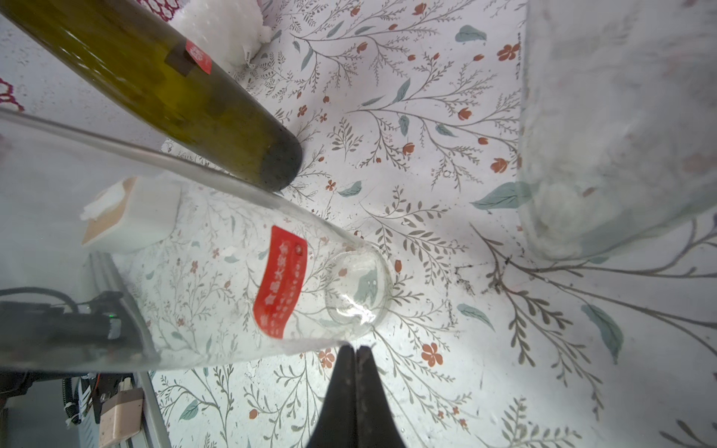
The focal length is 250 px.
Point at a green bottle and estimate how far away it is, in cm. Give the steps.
Pixel: (143, 64)
Endpoints: (131, 111), (183, 36)
Size in the image = √((183 - 131)² + (111 - 36)²) = 91 px
Physical size ≈ 6.9 cm
Distance from the camera = focal length · physical size / size in the image = 250 · 6.9 / 91 = 19.0 cm
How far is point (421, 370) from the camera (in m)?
0.175
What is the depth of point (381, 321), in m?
0.199
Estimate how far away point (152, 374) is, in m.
0.325
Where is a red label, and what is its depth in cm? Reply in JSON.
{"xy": [200, 56], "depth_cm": 20.4}
